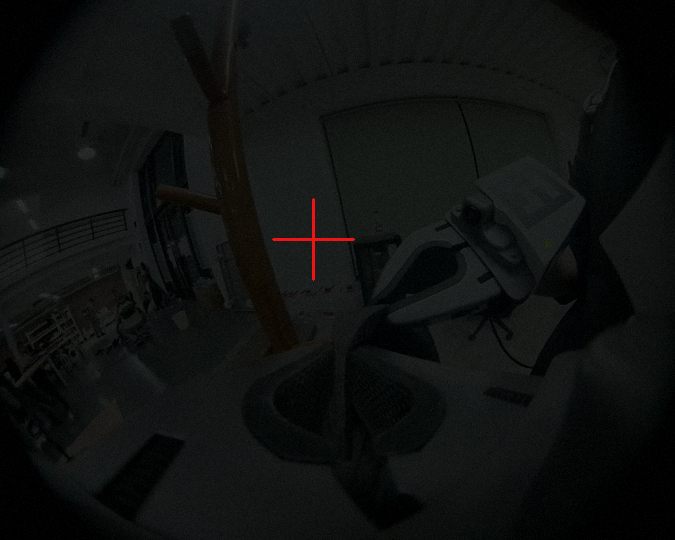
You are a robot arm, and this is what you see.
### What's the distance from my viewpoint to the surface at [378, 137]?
The surface at [378, 137] sits 1.52 m from the camera.

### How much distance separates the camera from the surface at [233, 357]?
From the viewpoint of this photo, the surface at [233, 357] is 1.42 m away.

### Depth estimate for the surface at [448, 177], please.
Relative to the camera, the surface at [448, 177] sits at a depth of 1.52 m.

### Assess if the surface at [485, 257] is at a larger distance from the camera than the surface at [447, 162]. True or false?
false

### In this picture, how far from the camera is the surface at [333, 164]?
From the viewpoint of this photo, the surface at [333, 164] is 1.72 m away.

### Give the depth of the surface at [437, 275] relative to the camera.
From where the picture was taken, the surface at [437, 275] is about 0.16 m away.

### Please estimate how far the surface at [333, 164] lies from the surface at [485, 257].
The surface at [485, 257] lies at a distance from the surface at [333, 164] of about 2.05 m.

